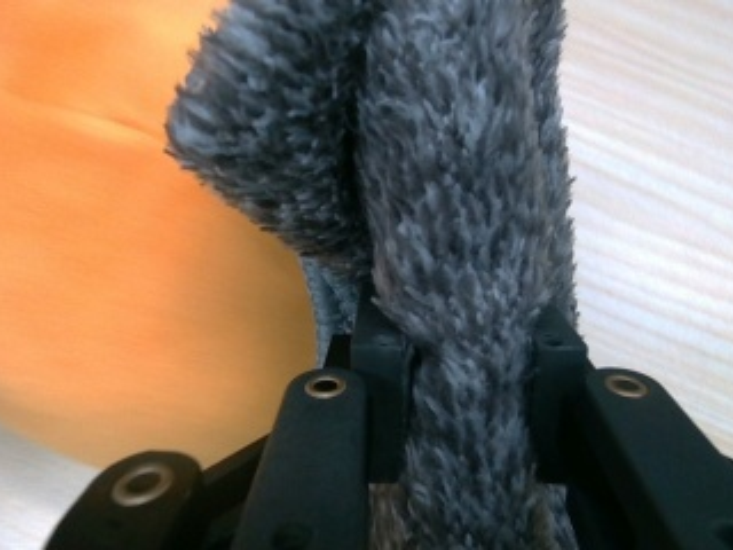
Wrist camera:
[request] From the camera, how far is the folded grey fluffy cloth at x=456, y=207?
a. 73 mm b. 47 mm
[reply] a
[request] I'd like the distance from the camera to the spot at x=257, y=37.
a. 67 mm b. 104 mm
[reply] a
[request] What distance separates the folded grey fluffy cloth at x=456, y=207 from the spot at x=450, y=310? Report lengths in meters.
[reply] 0.015 m
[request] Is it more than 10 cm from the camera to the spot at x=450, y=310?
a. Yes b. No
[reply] b
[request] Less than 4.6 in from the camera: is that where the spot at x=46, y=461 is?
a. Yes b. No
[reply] b
